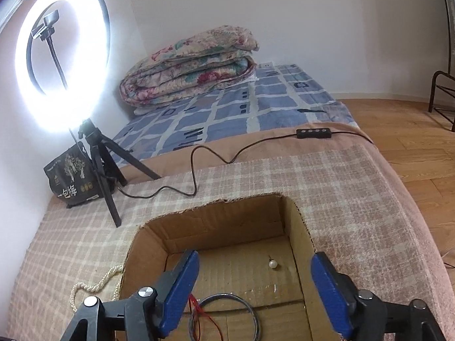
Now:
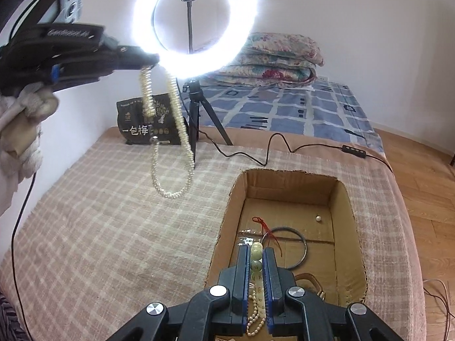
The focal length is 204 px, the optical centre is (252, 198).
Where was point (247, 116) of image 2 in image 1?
[181, 134]
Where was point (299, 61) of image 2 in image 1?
[230, 53]
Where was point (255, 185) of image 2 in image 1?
[169, 237]
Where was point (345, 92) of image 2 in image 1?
[294, 71]
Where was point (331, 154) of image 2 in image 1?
[283, 147]
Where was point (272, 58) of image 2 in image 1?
[201, 60]
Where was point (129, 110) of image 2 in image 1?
[55, 173]
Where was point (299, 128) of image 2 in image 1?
[241, 126]
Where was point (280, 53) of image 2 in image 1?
[208, 52]
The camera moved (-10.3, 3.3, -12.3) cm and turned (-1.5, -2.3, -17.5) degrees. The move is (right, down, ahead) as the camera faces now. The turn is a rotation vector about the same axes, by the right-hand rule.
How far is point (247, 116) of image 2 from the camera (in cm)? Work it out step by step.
In image 1: (181, 134)
Lens distortion: too large to triangulate
Estimated depth ≈ 69.7 cm
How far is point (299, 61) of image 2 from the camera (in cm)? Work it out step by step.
In image 1: (230, 53)
Lens distortion: too large to triangulate
Estimated depth ≈ 86.2 cm
